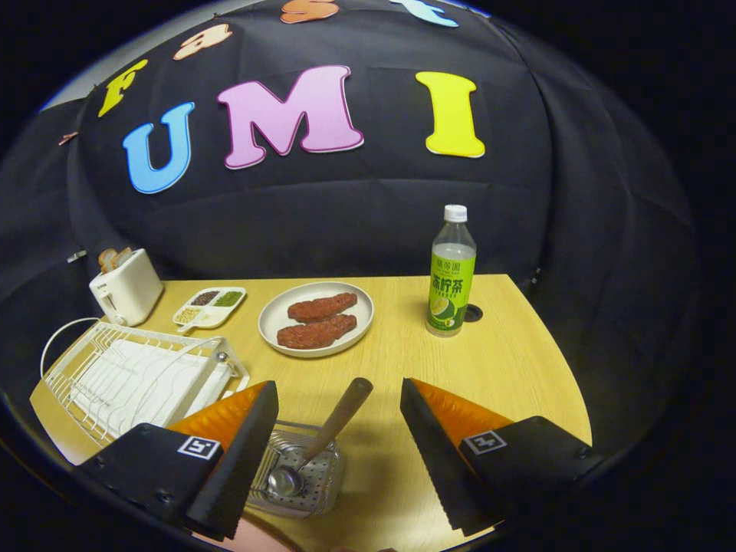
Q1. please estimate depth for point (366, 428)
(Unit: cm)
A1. 22.9 centimeters

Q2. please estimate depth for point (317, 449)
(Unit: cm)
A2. 13.8 centimeters

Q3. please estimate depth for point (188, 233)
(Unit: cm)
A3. 59.0 centimeters

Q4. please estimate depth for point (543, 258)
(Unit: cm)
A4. 66.0 centimeters

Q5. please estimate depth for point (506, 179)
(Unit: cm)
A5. 54.6 centimeters

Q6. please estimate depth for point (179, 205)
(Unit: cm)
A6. 54.4 centimeters

